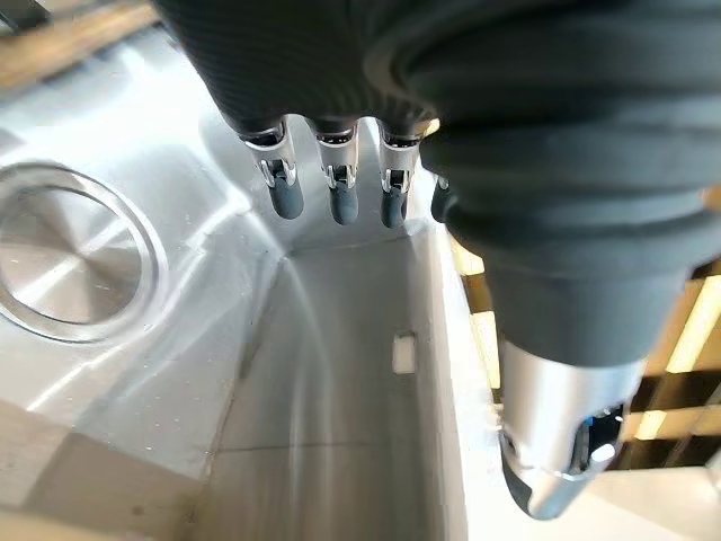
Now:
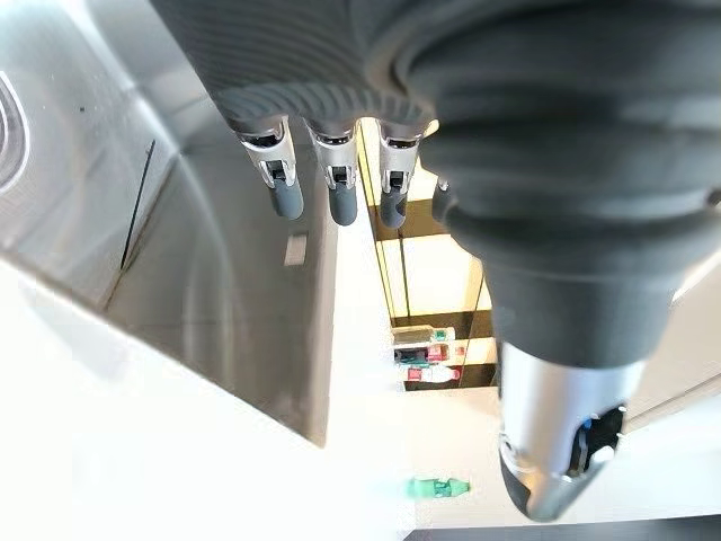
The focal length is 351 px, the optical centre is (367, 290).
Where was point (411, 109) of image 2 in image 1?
on the gripper
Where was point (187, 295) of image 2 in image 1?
[297, 408]
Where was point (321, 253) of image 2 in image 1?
[432, 358]
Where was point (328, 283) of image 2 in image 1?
[445, 396]
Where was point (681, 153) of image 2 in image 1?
on the gripper
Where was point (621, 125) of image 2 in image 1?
on the gripper
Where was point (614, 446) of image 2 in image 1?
on the gripper
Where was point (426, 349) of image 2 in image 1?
hidden
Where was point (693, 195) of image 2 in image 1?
on the gripper
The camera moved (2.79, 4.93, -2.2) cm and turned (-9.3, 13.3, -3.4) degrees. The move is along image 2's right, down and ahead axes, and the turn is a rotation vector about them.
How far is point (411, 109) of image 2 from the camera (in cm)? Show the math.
Same point in image 1: it moves with the camera, so can't triangulate
Depth by eye ~ 8.7 cm
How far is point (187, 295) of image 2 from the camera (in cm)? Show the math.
Same point in image 1: (297, 408)
Lens distortion: small
Corrected for the turn = (297, 408) rotated by (9.3, -13.3, 3.4) degrees = (206, 347)
Disparity in y = 347 - 295 = 52 px
Pixels from centre = 347 - 290 = 57 px
Depth = (focal length * move down - pixels from centre * move ahead) / disparity = (351 * 4.93 - 57 * (-2.2)) / 52 = (1730.43 - (-125.4)) / 52 = 1855.83 / 52 = 35.7 cm
